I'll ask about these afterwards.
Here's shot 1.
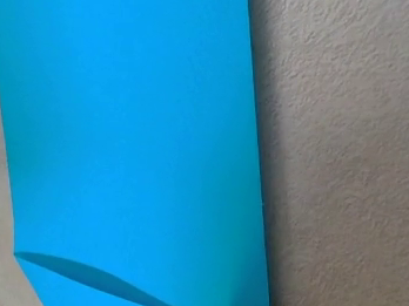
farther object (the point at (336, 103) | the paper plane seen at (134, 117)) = paper plane seen at (134, 117)
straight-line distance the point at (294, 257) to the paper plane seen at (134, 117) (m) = 0.048
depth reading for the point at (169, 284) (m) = 0.107
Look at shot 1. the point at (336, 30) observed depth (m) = 0.074
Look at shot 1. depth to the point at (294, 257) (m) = 0.085
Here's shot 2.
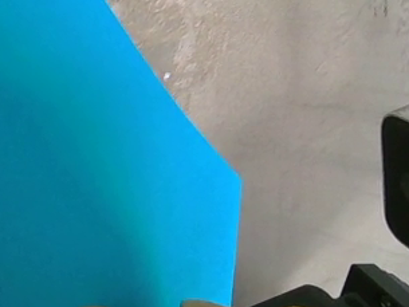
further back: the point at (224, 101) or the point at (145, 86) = point at (224, 101)
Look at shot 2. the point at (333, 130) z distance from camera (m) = 0.237
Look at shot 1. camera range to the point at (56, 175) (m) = 0.133
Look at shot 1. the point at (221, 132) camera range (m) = 0.092
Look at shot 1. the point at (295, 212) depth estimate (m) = 0.084
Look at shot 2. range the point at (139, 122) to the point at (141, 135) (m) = 0.003
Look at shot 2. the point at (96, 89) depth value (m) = 0.100
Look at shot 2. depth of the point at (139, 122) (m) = 0.118
